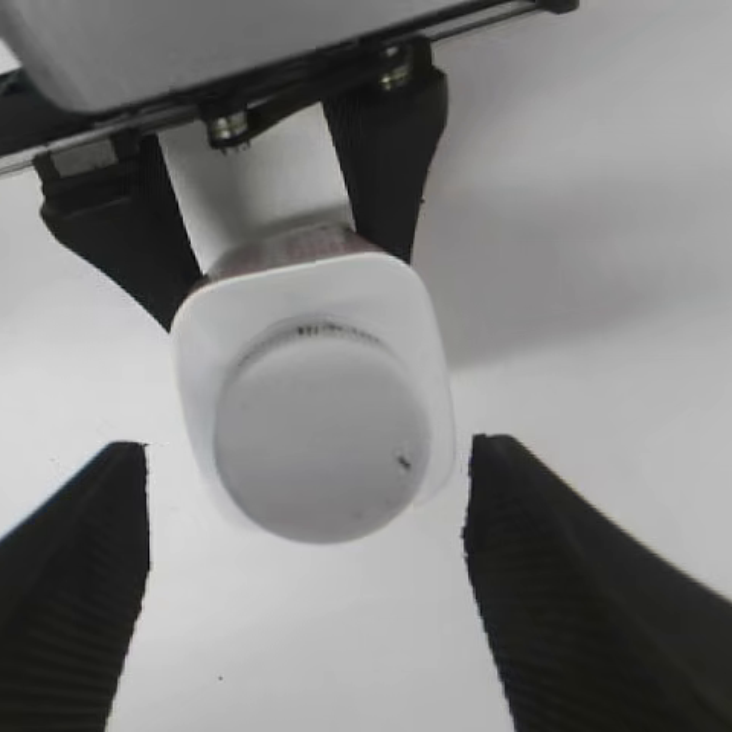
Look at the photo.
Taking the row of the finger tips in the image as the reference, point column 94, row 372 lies above it.
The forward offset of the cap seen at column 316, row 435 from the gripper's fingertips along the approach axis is 1.1 cm.
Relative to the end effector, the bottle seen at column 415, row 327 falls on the right.
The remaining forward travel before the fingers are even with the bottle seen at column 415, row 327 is 4.0 cm.
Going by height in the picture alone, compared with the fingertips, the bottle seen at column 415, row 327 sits higher.
